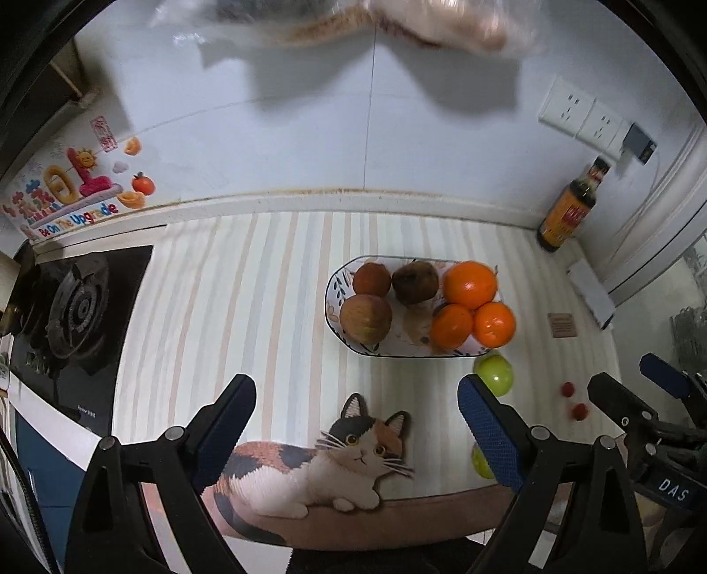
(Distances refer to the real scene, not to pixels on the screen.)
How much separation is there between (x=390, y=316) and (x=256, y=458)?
0.264 meters

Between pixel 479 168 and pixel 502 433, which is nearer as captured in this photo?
pixel 502 433

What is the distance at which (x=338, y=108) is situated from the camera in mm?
309

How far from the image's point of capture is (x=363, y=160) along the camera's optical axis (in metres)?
0.398

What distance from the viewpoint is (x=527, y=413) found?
1.090ft

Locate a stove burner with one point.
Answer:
[77,304]

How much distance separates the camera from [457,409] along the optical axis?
0.339 m

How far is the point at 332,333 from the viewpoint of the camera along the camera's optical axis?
15.23 inches

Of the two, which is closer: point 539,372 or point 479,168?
point 539,372

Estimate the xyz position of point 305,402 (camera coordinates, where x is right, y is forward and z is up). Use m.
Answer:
(-0.066, 0.341, -0.136)

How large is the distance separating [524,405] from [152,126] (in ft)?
2.440

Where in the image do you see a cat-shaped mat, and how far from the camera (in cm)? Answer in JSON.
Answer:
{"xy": [318, 468], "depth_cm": 30.1}

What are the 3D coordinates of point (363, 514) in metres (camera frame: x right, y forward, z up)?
(0.011, 0.273, -0.280)

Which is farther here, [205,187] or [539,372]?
[205,187]

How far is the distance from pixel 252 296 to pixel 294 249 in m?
0.108

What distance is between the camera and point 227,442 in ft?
0.260

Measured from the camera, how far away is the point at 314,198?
1.509 feet

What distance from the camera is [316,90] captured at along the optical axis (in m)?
0.281

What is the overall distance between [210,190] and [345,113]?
29.1 centimetres
